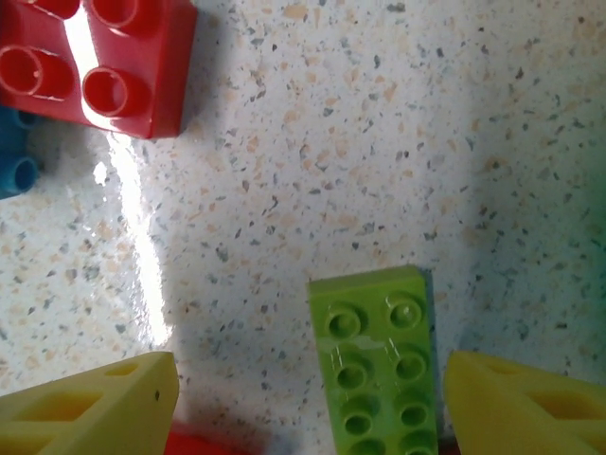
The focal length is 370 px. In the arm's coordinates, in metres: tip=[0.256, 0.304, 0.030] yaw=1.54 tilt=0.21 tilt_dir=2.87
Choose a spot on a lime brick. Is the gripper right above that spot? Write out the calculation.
Lime brick: pixel (379, 370)
Going straight down, the gripper lands at: (308, 349)
Offset right in the picture ≈ 0.020 m
Offset up in the picture ≈ -0.007 m
Picture right, in the arm's axes = (cos(yaw), sin(yaw)) = (cos(1.54), sin(1.54)) = (0.031, 1.000)
Picture up, in the arm's axes = (-sin(yaw), cos(yaw)) = (-1.000, 0.031)
Move = offset right * picture right + offset up * picture up = 0.020 * (0.031, 1.000) + (-0.007) * (-1.000, 0.031) = (0.008, 0.020) m
Goal = tip + move = (0.256, 0.304) + (0.008, 0.020) = (0.264, 0.324) m
Distance to move = sqrt(0.008^2 + 0.020^2) = 0.022 m
Lined up (within 0.02 m)? 0.022 >= 0.02, so no
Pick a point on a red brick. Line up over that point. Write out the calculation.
Red brick: pixel (95, 57)
Going straight down, the gripper lands at: (308, 349)
Offset right in the picture ≈ -0.041 m
Offset up in the picture ≈ 0.072 m
Picture right, in the arm's axes = (cos(yaw), sin(yaw)) = (cos(1.54), sin(1.54)) = (0.031, 1.000)
Picture up, in the arm's axes = (-sin(yaw), cos(yaw)) = (-1.000, 0.031)
Move = offset right * picture right + offset up * picture up = -0.041 * (0.031, 1.000) + 0.072 * (-1.000, 0.031) = (-0.073, -0.039) m
Goal = tip + move = (0.256, 0.304) + (-0.073, -0.039) = (0.183, 0.265) m
Distance to move = sqrt((-0.073)^2 + (-0.039)^2) = 0.083 m
Lined up already (within 0.02 m)? 0.083 >= 0.02, so no
